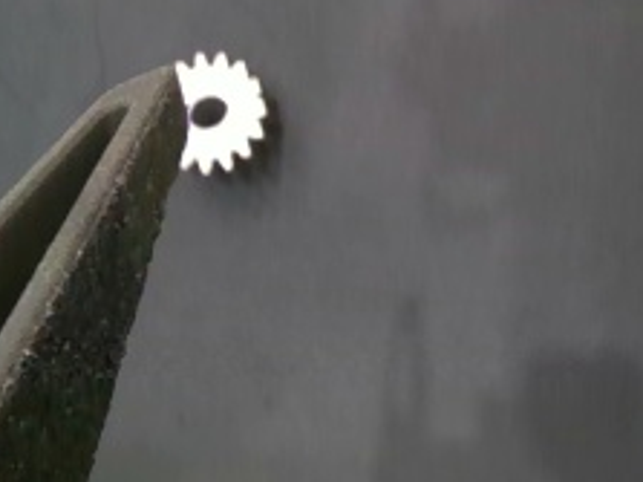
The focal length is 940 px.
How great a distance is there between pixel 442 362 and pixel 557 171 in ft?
0.27

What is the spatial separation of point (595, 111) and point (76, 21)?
0.686 feet

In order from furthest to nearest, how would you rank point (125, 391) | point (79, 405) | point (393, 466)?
point (125, 391), point (393, 466), point (79, 405)

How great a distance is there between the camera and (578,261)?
33.4 cm

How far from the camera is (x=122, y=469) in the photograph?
1.196 feet

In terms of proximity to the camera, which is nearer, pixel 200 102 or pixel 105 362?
pixel 105 362

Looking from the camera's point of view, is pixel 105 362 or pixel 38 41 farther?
pixel 38 41

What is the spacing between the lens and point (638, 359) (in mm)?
326

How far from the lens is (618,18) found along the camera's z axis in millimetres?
338

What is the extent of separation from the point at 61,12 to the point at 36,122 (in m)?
0.05

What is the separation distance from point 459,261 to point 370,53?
3.43 inches

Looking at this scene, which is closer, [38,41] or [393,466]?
[393,466]

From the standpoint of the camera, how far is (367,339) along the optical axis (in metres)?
0.35

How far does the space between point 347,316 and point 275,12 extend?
0.398 feet

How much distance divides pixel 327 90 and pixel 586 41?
0.332 ft

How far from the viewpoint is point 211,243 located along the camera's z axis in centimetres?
36.5

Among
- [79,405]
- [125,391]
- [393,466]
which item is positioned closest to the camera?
[79,405]

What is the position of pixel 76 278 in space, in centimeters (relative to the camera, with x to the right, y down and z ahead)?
(-2.3, 0.3, 9.7)

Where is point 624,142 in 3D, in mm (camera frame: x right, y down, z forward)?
(112, -36, 334)

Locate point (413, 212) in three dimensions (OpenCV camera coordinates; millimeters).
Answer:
(35, -11, 349)

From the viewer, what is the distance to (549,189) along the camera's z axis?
0.34m

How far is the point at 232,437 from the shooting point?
0.36 m

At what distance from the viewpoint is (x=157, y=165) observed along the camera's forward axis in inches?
4.71
